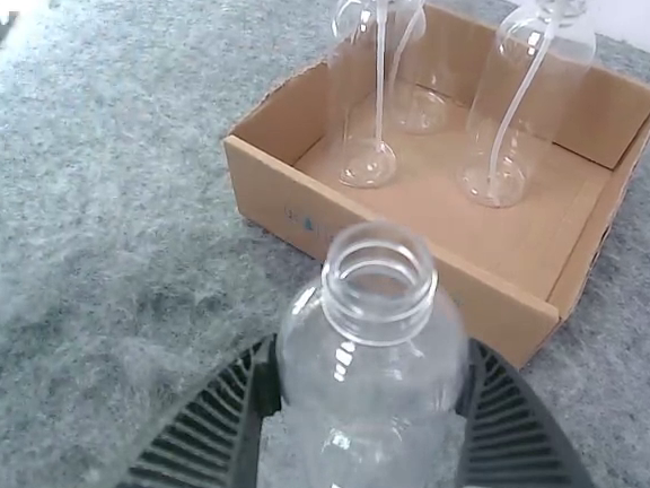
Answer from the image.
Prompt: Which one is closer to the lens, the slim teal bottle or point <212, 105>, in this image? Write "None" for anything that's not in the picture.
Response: None

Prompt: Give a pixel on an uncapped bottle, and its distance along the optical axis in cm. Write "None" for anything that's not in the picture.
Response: <372, 320>, 10.0 cm

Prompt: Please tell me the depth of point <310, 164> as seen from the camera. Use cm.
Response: ~29.4 cm

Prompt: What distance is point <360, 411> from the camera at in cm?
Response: ~11.1 cm

